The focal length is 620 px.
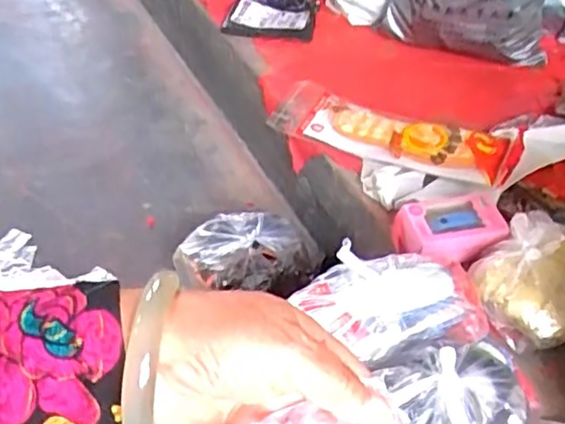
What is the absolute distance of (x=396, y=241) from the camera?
0.73 metres

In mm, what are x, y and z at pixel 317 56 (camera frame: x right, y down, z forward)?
(55, -254, 1033)

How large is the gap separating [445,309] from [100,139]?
2.534 feet

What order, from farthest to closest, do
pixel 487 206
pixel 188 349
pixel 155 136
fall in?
pixel 155 136, pixel 487 206, pixel 188 349

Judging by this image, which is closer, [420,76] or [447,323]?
[447,323]

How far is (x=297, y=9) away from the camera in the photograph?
1.09 m

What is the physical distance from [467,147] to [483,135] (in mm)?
35

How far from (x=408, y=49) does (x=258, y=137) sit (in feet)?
0.93

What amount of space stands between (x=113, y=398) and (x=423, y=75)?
2.818ft

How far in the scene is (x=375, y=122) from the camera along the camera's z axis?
0.88 meters

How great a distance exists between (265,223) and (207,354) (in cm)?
64.4

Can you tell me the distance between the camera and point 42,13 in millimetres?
1563

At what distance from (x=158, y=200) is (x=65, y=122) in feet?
0.97

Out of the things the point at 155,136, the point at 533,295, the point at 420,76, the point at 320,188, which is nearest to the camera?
the point at 533,295

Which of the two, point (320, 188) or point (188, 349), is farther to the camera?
point (320, 188)

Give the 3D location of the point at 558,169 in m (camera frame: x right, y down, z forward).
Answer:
(0.350, -0.053, 0.821)

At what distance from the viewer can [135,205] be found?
1.06m

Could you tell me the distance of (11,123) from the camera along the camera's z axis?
3.969 ft

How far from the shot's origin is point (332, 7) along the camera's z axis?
1.06 meters

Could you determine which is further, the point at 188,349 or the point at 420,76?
the point at 420,76

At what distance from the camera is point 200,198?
3.515 ft

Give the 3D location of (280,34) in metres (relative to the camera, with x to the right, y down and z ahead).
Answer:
(-0.005, -0.288, 1.029)

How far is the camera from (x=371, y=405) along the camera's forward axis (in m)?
0.27
